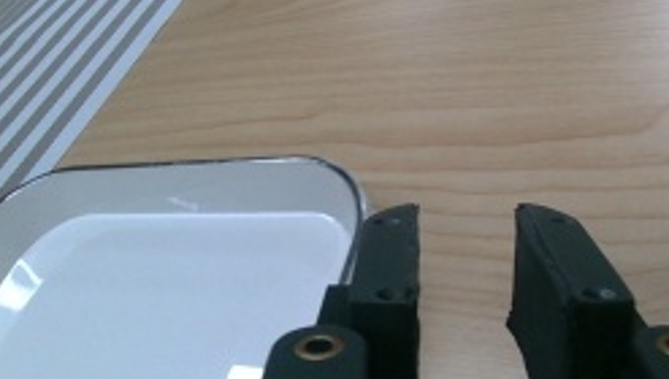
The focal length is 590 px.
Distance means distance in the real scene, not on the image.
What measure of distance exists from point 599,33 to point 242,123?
0.149 metres

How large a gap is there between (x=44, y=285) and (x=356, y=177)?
0.387 feet

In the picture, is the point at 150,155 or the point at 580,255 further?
the point at 150,155

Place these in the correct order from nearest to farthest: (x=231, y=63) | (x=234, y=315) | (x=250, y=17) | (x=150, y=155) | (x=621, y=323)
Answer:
(x=621, y=323) < (x=234, y=315) < (x=150, y=155) < (x=231, y=63) < (x=250, y=17)

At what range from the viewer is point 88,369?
0.626ft

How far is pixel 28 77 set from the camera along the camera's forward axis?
0.376 m

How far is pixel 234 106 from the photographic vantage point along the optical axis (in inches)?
10.69

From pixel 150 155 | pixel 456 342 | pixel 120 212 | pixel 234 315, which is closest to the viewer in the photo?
pixel 456 342

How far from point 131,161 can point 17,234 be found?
0.192 ft

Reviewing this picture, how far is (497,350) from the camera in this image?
14.7 cm

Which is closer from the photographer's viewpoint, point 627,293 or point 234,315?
point 627,293

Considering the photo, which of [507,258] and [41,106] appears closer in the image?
[507,258]

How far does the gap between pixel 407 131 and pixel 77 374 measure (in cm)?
13.4

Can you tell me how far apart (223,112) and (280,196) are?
0.091 meters

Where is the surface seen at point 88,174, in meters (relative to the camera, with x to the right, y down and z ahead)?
(-0.086, -0.005, 0.223)

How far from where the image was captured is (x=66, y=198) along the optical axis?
0.763 ft

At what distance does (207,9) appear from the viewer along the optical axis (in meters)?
0.349

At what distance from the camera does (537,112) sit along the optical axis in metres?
0.198

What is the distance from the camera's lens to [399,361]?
0.243 ft

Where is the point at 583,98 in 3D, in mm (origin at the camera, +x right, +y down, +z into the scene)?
(85, -31, 193)

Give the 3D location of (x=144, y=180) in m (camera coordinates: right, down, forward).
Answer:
(-0.064, -0.003, 0.215)

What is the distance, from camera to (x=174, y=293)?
0.198 m

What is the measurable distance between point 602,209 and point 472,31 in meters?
0.110
